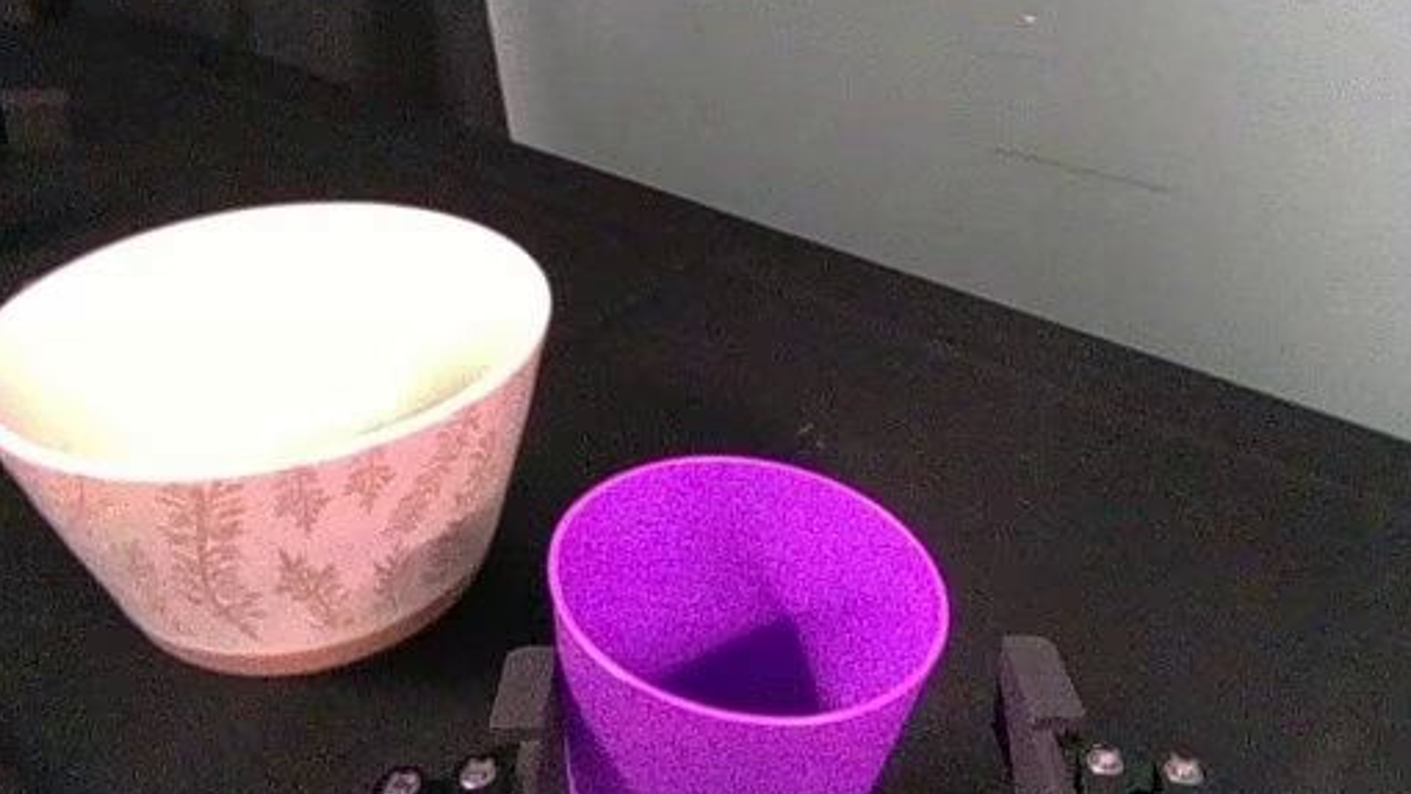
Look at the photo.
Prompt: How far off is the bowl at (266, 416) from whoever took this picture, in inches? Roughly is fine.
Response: 13 in.

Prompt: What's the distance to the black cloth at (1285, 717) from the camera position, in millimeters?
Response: 280 mm.

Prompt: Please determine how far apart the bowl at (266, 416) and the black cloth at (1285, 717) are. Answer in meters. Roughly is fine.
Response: 0.29 m.

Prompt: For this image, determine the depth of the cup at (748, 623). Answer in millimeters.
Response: 167 mm.

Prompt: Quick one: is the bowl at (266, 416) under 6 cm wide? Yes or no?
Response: No.

